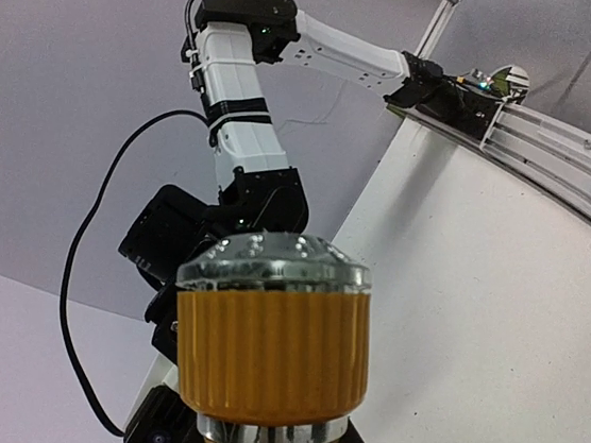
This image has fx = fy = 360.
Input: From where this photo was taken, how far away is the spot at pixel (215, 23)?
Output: 336 mm
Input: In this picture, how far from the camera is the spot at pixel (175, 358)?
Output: 168 mm
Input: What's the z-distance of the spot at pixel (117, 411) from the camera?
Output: 624 mm
